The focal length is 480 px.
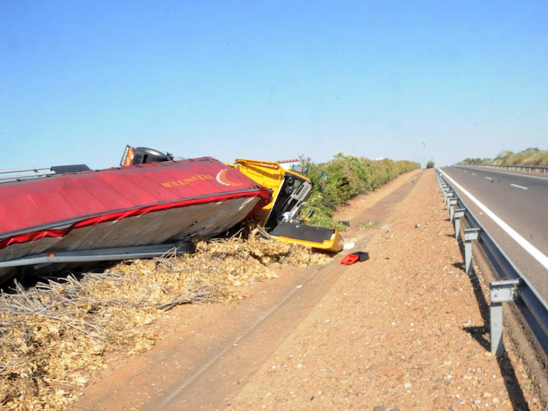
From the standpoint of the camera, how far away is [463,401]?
142 inches

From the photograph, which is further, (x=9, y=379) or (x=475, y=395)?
(x=9, y=379)

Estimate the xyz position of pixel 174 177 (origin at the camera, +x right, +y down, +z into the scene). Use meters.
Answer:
(-1.90, -0.53, 9.09)

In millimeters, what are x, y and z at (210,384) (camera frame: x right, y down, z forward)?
(-721, 2039, 5435)

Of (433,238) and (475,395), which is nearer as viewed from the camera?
(475,395)

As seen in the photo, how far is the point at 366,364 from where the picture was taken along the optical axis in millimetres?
4774

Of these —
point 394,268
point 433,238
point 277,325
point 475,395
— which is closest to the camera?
point 475,395

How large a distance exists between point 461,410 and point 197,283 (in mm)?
5579

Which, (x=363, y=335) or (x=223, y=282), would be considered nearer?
(x=363, y=335)

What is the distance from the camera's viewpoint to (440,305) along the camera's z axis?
225 inches

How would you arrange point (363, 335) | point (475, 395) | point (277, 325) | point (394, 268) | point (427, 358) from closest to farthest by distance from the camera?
1. point (475, 395)
2. point (427, 358)
3. point (363, 335)
4. point (277, 325)
5. point (394, 268)

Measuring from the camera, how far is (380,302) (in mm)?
6658

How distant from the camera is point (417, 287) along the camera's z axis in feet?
22.3

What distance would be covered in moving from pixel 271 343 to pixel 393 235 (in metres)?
7.17

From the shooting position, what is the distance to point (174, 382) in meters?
5.58

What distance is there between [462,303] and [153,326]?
14.0 ft

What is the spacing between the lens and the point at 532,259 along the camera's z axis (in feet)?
25.0

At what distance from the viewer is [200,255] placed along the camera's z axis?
916 centimetres

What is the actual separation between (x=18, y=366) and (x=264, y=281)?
520 cm

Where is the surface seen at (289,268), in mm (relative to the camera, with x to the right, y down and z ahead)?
(356, 1420, 10754)

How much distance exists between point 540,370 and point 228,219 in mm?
7159

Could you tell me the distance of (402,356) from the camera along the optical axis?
466cm

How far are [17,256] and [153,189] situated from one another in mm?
2444
